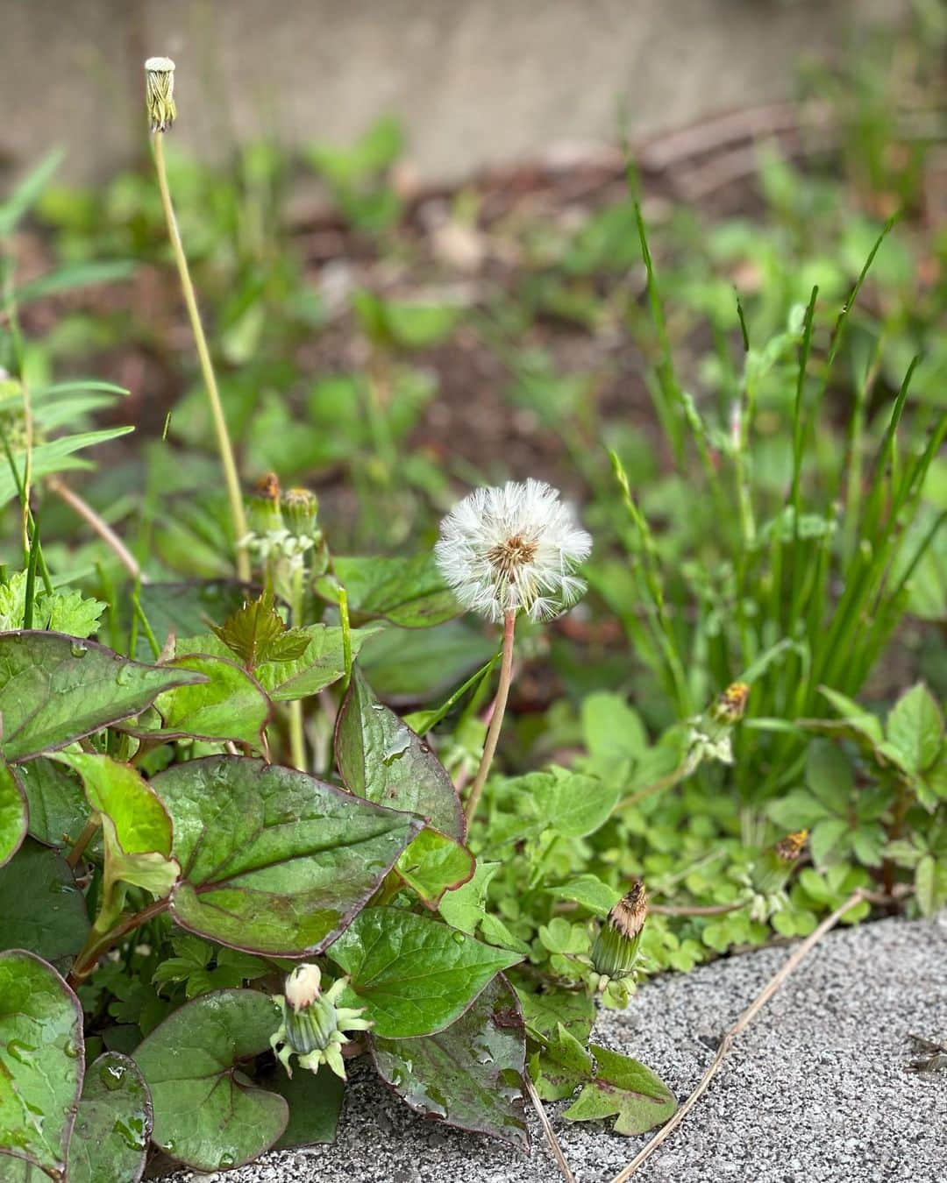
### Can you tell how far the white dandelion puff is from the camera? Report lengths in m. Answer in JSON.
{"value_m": 0.474}

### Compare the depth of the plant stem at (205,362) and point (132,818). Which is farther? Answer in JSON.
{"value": "plant stem at (205,362)"}

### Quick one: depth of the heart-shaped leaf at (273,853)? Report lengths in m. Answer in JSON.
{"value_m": 0.453}

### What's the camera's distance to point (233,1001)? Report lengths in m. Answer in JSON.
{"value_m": 0.460}

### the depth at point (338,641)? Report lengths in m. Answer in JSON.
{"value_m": 0.495}

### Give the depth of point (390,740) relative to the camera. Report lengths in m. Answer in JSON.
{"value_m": 0.490}

